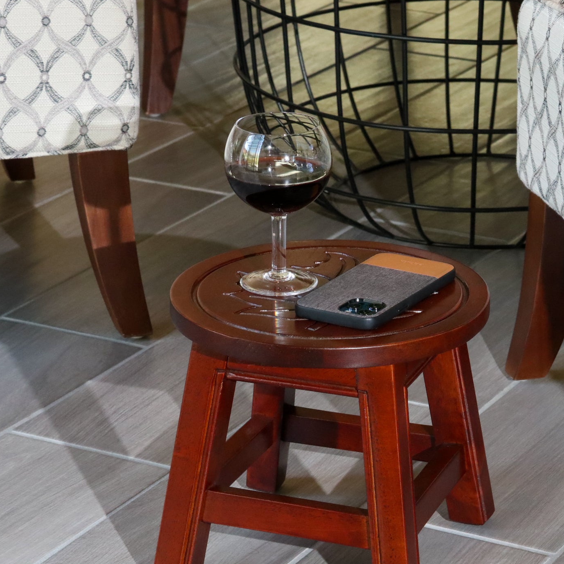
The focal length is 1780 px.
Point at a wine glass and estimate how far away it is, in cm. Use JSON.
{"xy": [277, 185], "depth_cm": 151.6}
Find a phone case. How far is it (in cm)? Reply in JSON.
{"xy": [374, 290], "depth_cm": 152.3}
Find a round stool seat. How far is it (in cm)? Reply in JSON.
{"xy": [311, 339], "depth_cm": 146.6}
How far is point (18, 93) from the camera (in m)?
1.88
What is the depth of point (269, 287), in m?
1.56
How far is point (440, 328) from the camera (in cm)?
148.7
